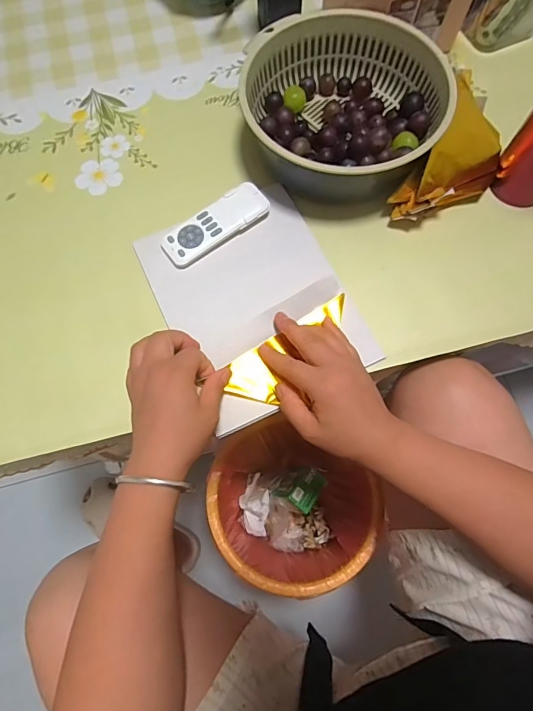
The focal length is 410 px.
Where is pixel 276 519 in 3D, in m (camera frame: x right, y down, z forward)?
(0.017, 0.281, 0.706)

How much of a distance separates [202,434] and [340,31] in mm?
499

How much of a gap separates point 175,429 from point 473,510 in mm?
258

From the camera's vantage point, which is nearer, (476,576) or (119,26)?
(476,576)

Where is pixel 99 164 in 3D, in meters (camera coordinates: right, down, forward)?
(-0.209, -0.238, 0.518)

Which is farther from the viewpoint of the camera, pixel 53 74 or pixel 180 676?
pixel 53 74

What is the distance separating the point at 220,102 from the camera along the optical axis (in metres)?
0.547

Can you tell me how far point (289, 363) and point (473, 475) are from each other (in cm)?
18.6

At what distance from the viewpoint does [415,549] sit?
0.443 m

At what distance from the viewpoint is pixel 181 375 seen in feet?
1.181

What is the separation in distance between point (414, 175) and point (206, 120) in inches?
10.75

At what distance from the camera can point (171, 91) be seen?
1.828 feet

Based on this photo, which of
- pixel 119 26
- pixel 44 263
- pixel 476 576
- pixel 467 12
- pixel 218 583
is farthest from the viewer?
pixel 218 583

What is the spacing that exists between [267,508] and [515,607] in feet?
1.330

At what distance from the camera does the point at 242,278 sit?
461 millimetres

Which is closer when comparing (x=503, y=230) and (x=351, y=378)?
(x=351, y=378)

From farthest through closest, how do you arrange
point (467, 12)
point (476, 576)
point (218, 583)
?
1. point (218, 583)
2. point (467, 12)
3. point (476, 576)

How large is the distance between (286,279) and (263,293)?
30 millimetres

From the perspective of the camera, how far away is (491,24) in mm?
544

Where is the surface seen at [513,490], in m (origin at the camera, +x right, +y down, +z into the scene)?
(0.207, 0.114, 0.351)

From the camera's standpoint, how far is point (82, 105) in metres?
0.551

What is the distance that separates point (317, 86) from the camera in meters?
0.535

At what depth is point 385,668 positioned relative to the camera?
15.30 inches
